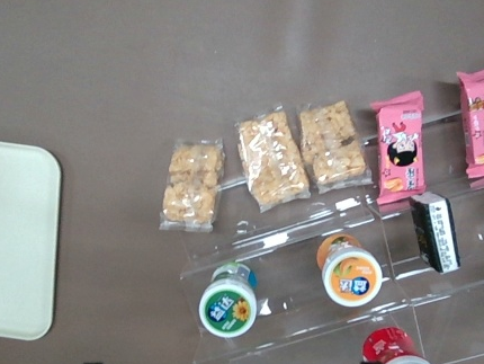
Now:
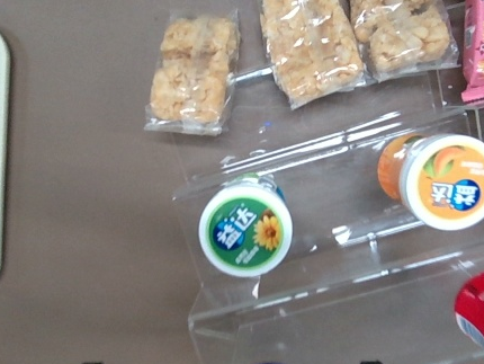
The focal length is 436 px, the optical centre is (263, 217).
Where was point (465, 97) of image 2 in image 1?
[379, 202]
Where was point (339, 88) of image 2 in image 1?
[292, 198]
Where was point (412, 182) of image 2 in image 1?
[327, 279]
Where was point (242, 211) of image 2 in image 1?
[225, 298]
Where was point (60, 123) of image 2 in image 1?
[96, 217]
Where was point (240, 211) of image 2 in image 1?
[224, 298]
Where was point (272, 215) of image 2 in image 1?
[244, 300]
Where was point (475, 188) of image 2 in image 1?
[366, 282]
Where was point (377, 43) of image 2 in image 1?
[317, 168]
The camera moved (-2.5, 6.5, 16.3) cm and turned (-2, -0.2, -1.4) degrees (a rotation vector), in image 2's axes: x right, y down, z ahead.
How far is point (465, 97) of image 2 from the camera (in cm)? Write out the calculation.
In image 1: (379, 202)
Lens distortion: small
Corrected for the turn = (379, 202) rotated by (2, 0.2, 1.4) degrees = (381, 190)
Parallax in y = 190 − 97 = 93 px
Pixels from centre = 190 − 217 = -27 px
Depth = (focal length × move down − pixels from centre × move ahead) / parallax = (436 × 6.5 − (-27) × 16.3) / 93 = (2834 − (-440.1)) / 93 = 3274.1 / 93 = 35.2 cm
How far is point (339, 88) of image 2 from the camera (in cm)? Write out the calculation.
In image 1: (292, 198)
Lens distortion: small
Corrected for the turn = (292, 198) rotated by (2, 0.2, 1.4) degrees = (294, 183)
Parallax in y = 183 − 88 = 95 px
Pixels from centre = 183 − 217 = -34 px
Depth = (focal length × move down − pixels from centre × move ahead) / parallax = (436 × 6.5 − (-34) × 16.3) / 95 = (2834 − (-554.2)) / 95 = 3388.2 / 95 = 35.7 cm
